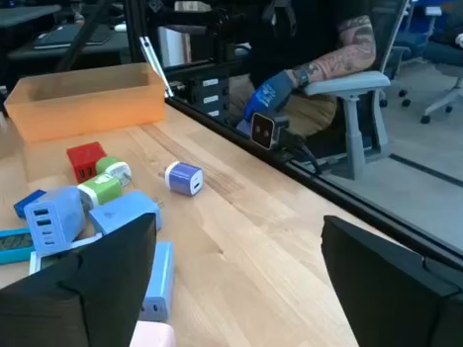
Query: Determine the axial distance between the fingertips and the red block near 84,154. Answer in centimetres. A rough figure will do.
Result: 30 cm
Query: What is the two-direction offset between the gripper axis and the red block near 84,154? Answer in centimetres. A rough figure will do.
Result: left by 17 cm; down by 6 cm
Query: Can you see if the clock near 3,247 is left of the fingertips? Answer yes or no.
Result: yes
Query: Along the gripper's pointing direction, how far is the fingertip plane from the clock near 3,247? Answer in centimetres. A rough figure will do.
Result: 15 cm
